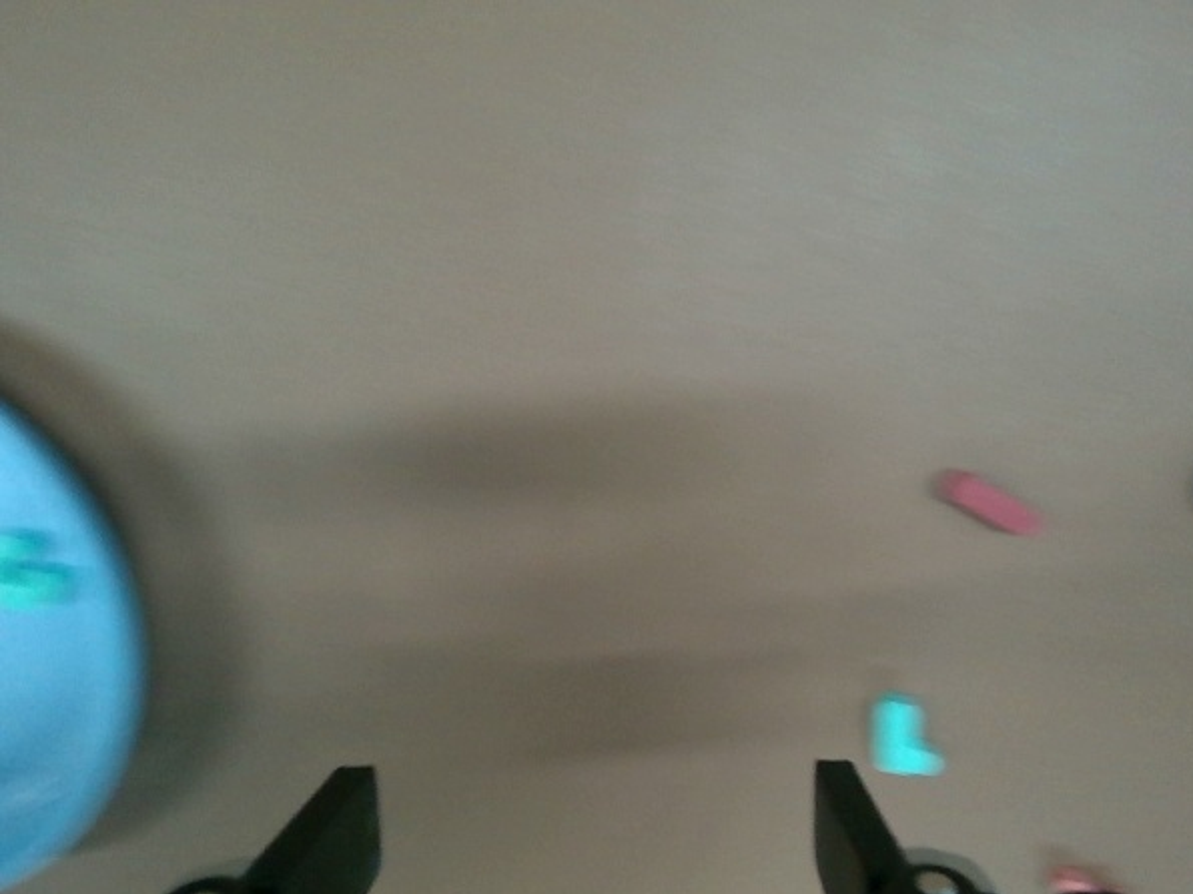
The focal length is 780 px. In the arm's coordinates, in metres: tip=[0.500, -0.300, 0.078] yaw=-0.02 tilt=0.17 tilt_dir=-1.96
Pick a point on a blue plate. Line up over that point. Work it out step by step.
Blue plate: at (73, 646)
Spot straight below the gripper: (632, 616)
Gap right in the picture ~ -0.183 m
Gap up in the picture ~ -0.008 m
Picture right, in the arm's axes = (cos(yaw), sin(yaw)) = (cos(-0.02), sin(-0.02)) = (1.000, -0.020)
Picture up, in the arm's axes = (-sin(yaw), cos(yaw)) = (0.020, 1.000)
Move = gap right * picture right + gap up * picture up = -0.183 * (1.000, -0.020) + (-0.008) * (0.020, 1.000) = (-0.183, -0.004) m
Target = tip + move = (0.500, -0.300) + (-0.183, -0.004) = (0.317, -0.304) m
Distance to move = sqrt((-0.183)**2 + (-0.004)**2) = 0.183 m
Lined up before the move (within 0.02 m)? 0.183 >= 0.02, so no
